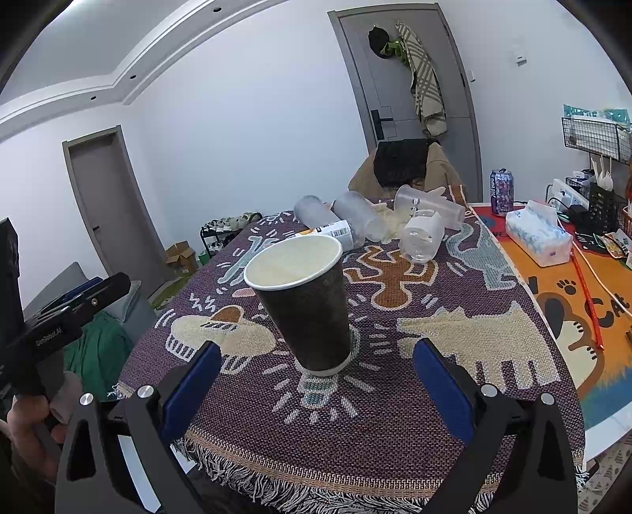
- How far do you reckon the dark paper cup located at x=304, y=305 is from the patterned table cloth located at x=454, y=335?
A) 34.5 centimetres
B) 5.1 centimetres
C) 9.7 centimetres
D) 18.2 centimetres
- D) 18.2 centimetres
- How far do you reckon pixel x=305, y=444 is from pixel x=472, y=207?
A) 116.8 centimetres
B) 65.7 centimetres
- B) 65.7 centimetres
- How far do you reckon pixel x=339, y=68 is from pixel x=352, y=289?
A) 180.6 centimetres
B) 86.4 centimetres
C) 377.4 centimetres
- A) 180.6 centimetres
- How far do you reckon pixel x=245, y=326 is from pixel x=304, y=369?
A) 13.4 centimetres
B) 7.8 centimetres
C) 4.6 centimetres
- A) 13.4 centimetres
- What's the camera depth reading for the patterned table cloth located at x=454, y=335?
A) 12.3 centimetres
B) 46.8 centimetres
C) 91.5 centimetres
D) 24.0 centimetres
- D) 24.0 centimetres
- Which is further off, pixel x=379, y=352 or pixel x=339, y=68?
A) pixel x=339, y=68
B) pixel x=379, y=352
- A) pixel x=339, y=68
